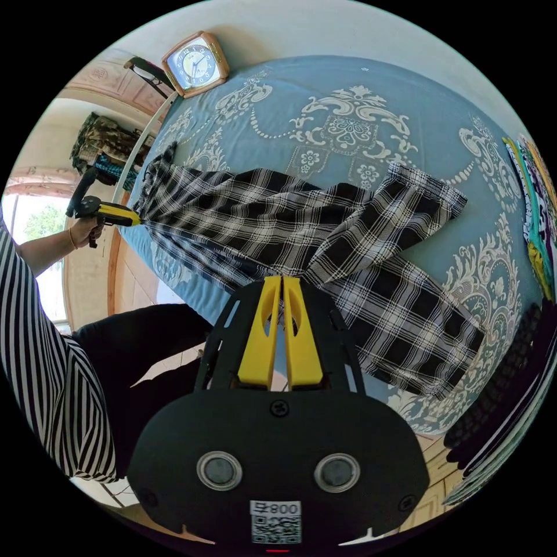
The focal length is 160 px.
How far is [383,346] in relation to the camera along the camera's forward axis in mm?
205

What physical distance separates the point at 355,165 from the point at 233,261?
0.280 meters

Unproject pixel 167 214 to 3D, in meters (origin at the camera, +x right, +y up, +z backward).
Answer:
(-0.306, 0.195, -0.374)

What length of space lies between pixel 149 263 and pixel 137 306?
1739mm

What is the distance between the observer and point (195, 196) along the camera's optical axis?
0.342 meters

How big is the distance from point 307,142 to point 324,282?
0.868 feet

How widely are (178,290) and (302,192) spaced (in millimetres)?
357

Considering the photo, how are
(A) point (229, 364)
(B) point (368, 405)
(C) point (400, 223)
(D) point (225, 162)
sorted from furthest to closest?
(D) point (225, 162) → (C) point (400, 223) → (A) point (229, 364) → (B) point (368, 405)

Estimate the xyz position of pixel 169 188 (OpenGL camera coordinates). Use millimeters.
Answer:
(-330, 297, -389)

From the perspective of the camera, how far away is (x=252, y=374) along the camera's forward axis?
0.200ft

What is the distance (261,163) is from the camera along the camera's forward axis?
27.6 centimetres

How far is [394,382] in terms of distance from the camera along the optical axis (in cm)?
19.0

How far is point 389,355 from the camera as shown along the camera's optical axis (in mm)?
200

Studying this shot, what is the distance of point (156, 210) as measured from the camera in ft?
1.338

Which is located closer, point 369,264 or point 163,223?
point 369,264

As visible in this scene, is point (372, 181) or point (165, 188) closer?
point (372, 181)

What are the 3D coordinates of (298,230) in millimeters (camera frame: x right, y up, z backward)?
(36, 89, -256)

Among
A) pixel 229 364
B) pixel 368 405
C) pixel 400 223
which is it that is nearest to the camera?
pixel 368 405

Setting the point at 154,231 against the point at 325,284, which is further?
the point at 154,231

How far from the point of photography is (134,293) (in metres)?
1.574

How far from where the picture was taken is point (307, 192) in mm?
245

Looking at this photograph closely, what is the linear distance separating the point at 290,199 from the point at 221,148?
26.4cm

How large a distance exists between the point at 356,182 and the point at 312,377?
0.916 feet
